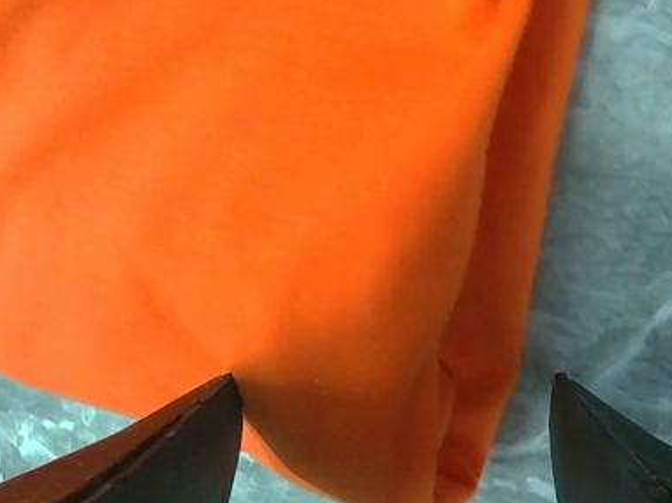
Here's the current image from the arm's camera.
- Which side of the fingers is the cloth at pixel x=175, y=139 on, and how far over?
- Should be 5 centimeters to the left.
- The cloth at pixel x=175, y=139: how far in front of the fingers, along the direction the hand points?
- About 4 centimeters along the axis.
